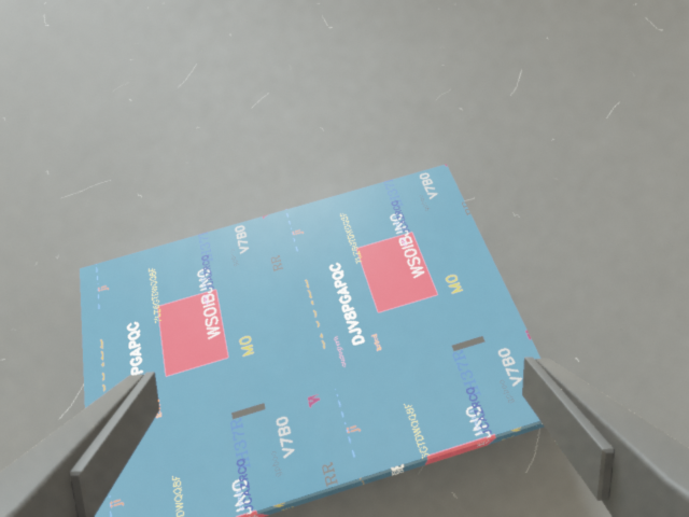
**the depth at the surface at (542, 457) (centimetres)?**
approximately 22.0 cm

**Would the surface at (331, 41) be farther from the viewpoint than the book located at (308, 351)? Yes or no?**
yes

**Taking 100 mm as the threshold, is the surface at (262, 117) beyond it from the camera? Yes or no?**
yes

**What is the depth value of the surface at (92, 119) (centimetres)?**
approximately 33.7 cm

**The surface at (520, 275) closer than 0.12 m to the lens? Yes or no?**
no

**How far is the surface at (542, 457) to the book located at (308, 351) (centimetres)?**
approximately 11.1 cm

